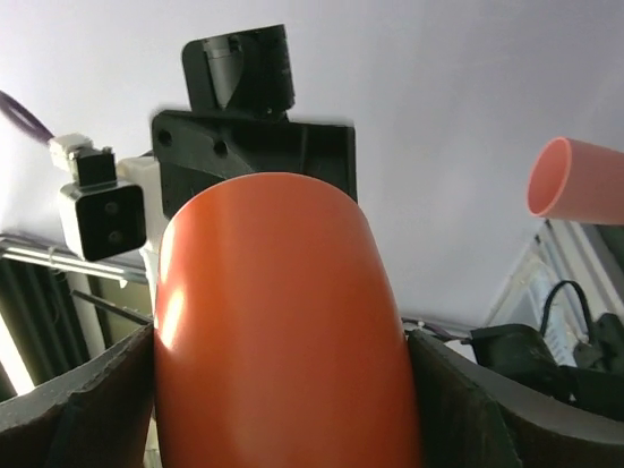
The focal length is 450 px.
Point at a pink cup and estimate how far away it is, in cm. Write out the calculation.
Location: (583, 181)
Edges: (585, 222), (595, 145)
Size in pixels = √((595 - 585)² + (222 - 145)²) = 78 px
Real size ≈ 7.2 cm
Depth = focal length × real size / size in pixels = 450 × 7.2 / 78 = 41.5 cm
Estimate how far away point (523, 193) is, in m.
0.615
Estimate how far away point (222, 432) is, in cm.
9.9
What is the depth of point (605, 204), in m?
0.408
